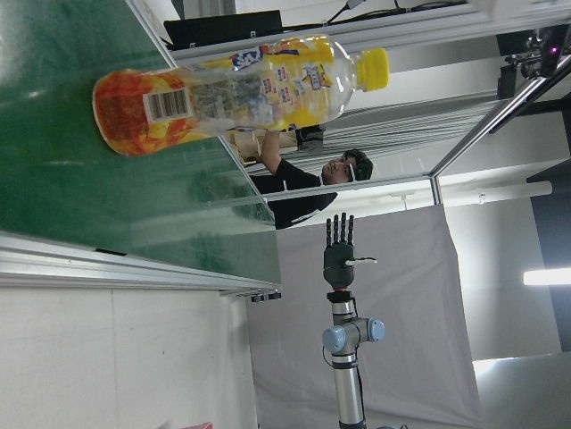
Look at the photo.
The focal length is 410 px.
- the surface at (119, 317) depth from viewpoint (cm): 72
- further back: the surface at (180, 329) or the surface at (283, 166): surface at (283, 166)
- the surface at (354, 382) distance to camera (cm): 130
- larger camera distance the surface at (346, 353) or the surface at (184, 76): surface at (346, 353)
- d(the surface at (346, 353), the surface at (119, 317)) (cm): 81
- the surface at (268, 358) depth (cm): 183
